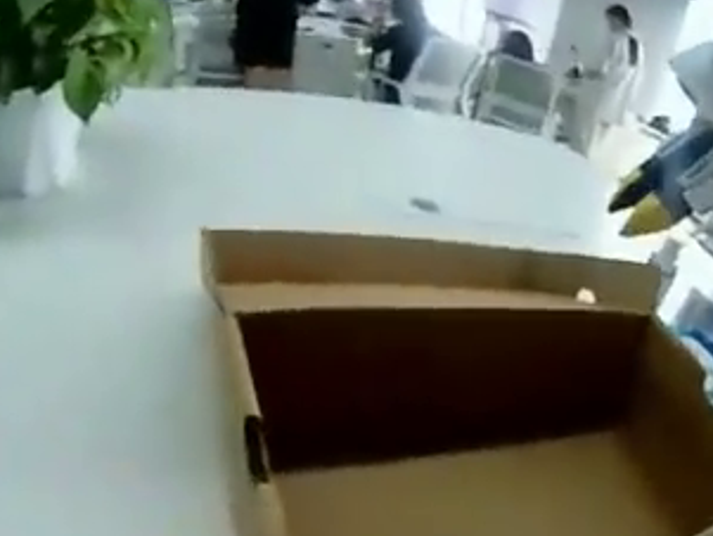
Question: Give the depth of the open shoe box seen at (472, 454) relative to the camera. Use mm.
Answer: 281 millimetres

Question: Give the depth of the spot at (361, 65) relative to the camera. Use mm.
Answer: 3035 millimetres

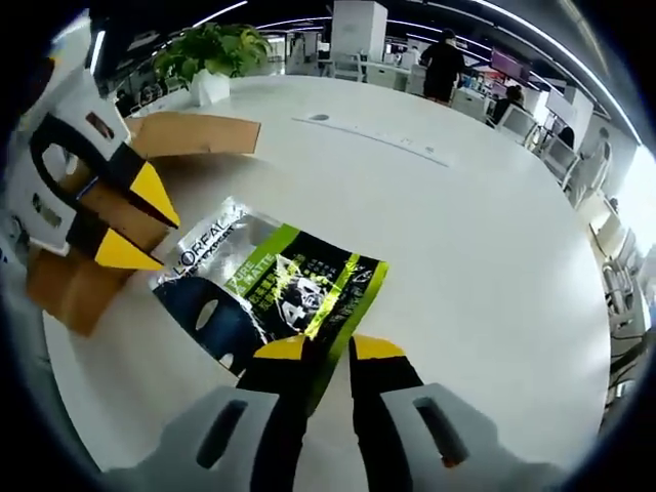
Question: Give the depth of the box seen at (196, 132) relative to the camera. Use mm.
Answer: 146 millimetres

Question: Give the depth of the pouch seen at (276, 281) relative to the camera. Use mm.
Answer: 146 millimetres

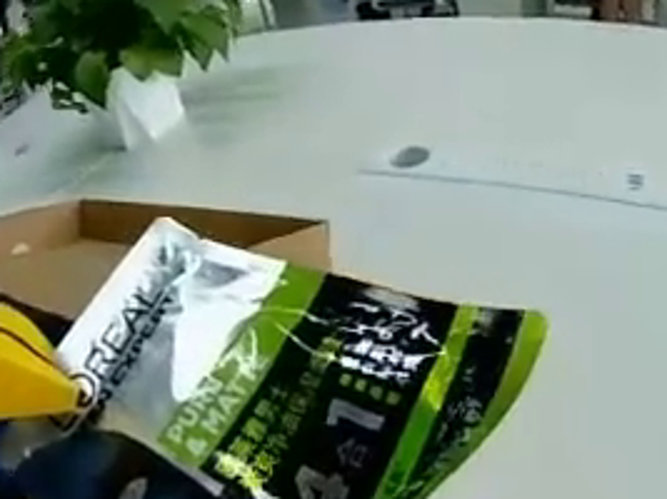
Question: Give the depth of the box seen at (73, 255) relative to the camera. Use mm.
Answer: 432 millimetres

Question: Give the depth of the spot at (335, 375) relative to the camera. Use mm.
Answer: 149 millimetres

